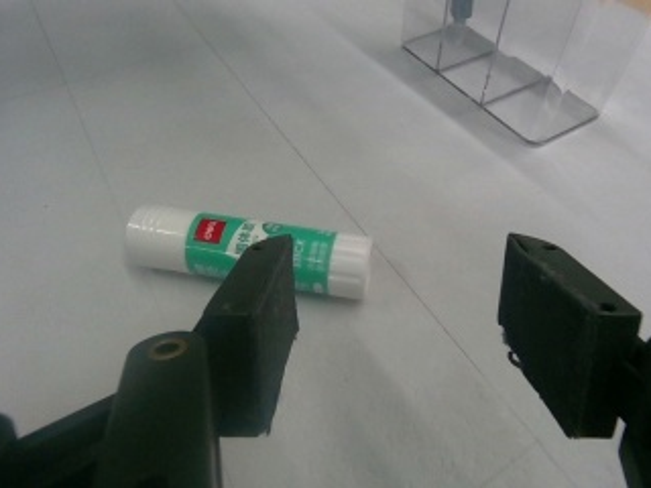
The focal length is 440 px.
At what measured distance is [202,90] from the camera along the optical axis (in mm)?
273

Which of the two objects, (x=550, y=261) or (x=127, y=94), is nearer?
(x=550, y=261)

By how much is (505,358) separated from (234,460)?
10.2 centimetres

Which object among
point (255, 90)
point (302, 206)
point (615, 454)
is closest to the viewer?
point (615, 454)

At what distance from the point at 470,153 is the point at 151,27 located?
0.805 feet

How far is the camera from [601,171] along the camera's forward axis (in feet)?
0.716

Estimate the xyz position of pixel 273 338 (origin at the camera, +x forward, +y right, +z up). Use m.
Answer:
(0.083, -0.009, -0.018)

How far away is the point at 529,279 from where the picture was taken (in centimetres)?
8.5

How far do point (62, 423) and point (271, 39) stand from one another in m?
0.295

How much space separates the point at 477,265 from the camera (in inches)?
7.35

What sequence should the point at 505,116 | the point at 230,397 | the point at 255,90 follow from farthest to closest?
the point at 255,90 > the point at 505,116 > the point at 230,397

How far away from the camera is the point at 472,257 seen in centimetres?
19.0

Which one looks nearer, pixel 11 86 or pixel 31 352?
pixel 31 352

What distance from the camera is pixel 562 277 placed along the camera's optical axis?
7.7cm

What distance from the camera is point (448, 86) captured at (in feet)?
0.881

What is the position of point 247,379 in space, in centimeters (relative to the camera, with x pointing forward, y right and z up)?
(7.5, -1.3, -2.3)

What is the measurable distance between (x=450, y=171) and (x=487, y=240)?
1.82 inches

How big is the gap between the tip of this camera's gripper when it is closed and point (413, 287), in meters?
0.074

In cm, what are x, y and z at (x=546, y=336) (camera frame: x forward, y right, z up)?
(8.0, 4.2, -1.7)

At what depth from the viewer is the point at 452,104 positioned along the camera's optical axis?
257 mm

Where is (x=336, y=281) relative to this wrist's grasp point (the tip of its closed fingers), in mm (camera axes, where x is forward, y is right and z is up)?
(53, -13, -6)

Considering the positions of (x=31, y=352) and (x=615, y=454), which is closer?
(x=615, y=454)

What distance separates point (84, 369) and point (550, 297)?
161 mm

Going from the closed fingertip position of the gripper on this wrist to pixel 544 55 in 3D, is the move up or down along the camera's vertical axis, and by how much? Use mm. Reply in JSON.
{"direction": "up", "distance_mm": 98}

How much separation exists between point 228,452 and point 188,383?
0.325 feet

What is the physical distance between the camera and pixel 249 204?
21.4 cm

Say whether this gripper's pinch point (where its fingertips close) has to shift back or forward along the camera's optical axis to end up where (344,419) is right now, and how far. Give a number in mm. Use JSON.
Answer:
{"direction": "forward", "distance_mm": 40}
